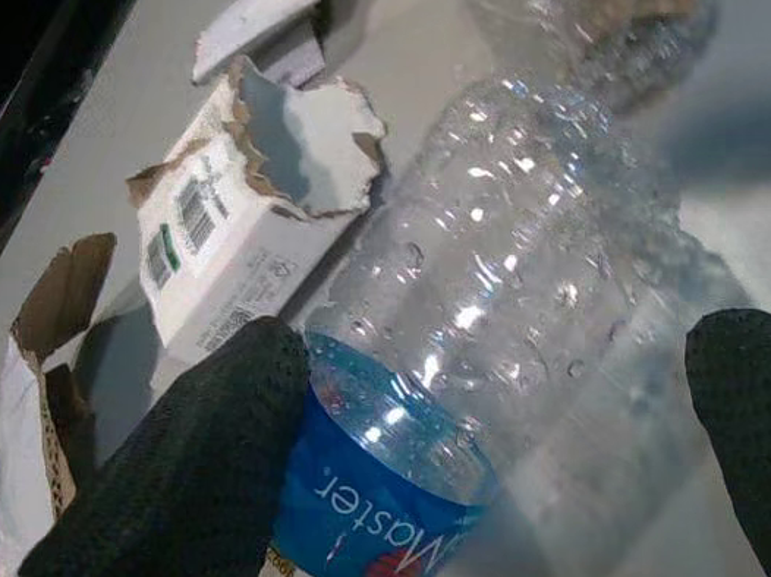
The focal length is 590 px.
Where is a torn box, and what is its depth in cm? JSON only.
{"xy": [236, 169], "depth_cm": 16.6}
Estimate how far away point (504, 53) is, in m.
0.16
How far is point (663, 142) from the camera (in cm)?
11.8
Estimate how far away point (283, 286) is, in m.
0.18
